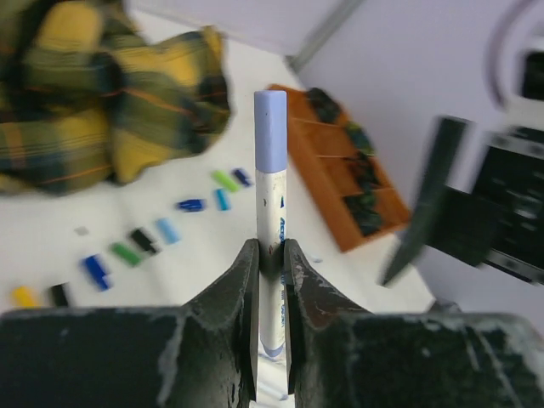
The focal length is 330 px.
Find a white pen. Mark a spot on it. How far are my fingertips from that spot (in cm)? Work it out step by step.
Where the fingertips would meet: at (271, 246), depth ≈ 14.9 cm
White pen: at (270, 102), depth ≈ 12.1 cm
Forward = object depth − fingertip depth = 12.1 − 14.9 = -2.8 cm
Right of the fingertips ≈ 0.0 cm
Down from the fingertips ≈ -5.6 cm
Distance = √(forward² + right² + down²) = √((-2.8)² + 0.0² + (-5.6)²) = 6.3 cm
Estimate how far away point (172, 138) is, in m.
0.315
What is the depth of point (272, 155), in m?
0.127
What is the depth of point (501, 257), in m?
0.232
